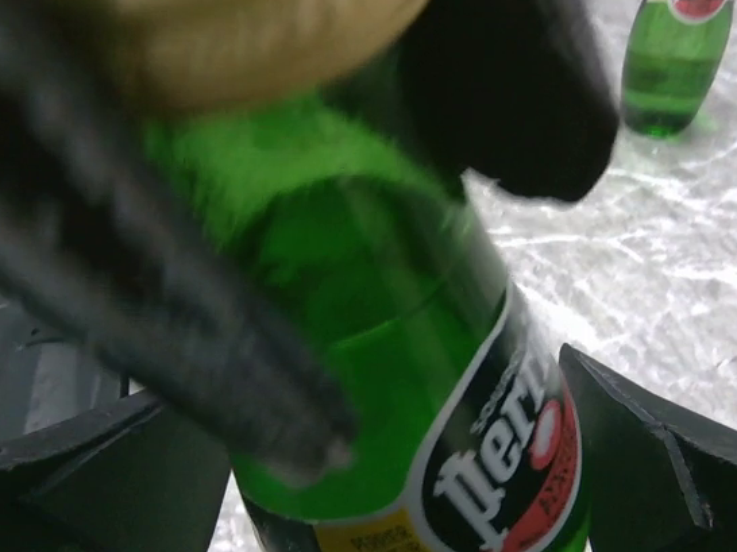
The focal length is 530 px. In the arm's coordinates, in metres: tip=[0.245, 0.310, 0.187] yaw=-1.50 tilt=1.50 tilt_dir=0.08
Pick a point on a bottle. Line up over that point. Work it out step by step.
Bottle: pixel (680, 31)
Spot straight below the gripper: (455, 516)
Offset right in the image ≈ 0.174 m
Offset up in the image ≈ 0.287 m
Image right, in the arm's axes = (cos(yaw), sin(yaw)) = (cos(-1.50), sin(-1.50)) = (0.071, -0.997)
Image up, in the arm's axes = (-sin(yaw), cos(yaw)) = (0.997, 0.071)
Move = offset right × image right + offset up × image up = 0.174 × (0.071, -0.997) + 0.287 × (0.997, 0.071) = (0.298, -0.153) m
Target = tip + move = (0.245, 0.310) + (0.298, -0.153) = (0.543, 0.157) m
Distance to move = √(0.298² + (-0.153)²) = 0.335 m
Lined up before moving (within 0.02 m)? 0.335 ≥ 0.02, so no
